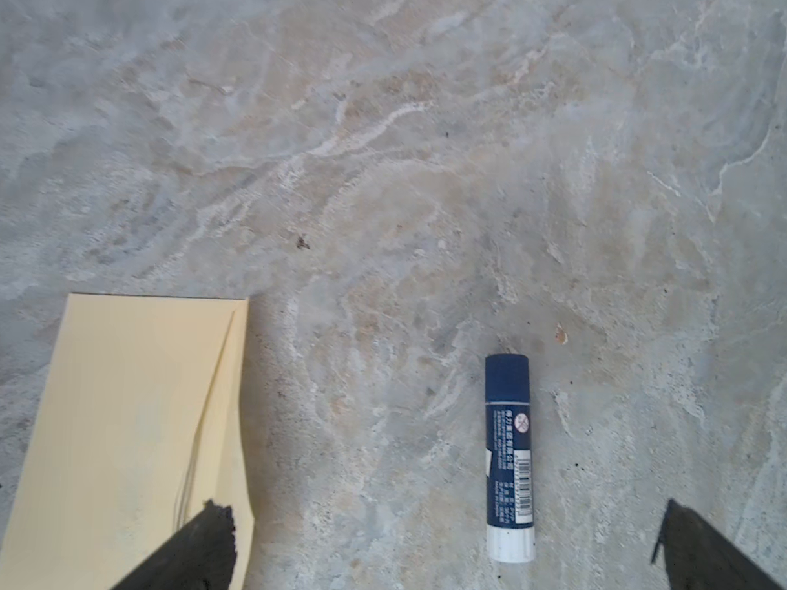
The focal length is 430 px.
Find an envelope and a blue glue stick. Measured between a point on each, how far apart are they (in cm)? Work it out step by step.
Envelope: pixel (136, 436), depth ≈ 25.3 cm
Blue glue stick: pixel (506, 371), depth ≈ 24.2 cm
Difference across the image ≈ 21.6 cm
Depth difference = 25.3 − 24.2 = 1.1 cm
Distance = √(difference across the image² + depth difference²) = √(21.6² + 1.1²) = 21.6 cm
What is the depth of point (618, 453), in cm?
25.3
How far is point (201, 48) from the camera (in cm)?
32.9
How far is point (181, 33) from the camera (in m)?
0.333
